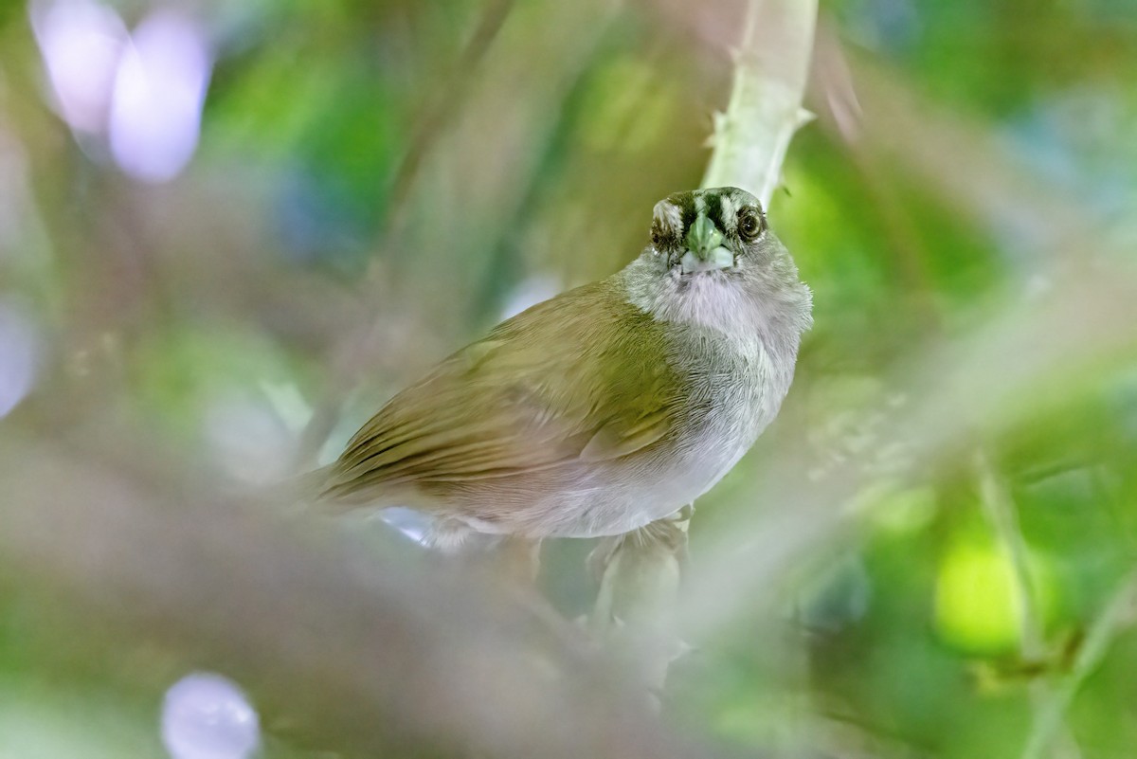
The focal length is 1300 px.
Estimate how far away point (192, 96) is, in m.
0.28
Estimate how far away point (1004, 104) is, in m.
0.30
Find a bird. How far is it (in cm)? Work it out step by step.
Position in the image: (596, 392)
Edge pixels: (336, 508), (797, 280)
Apparent size = √((797 - 336)² + (508 - 280)²) = 514 px
Real size ≈ 10.3 cm
Depth = focal length × real size / apparent size = 1300 × 10.3 / 514 = 26.1 cm
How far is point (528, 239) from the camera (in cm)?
29.7
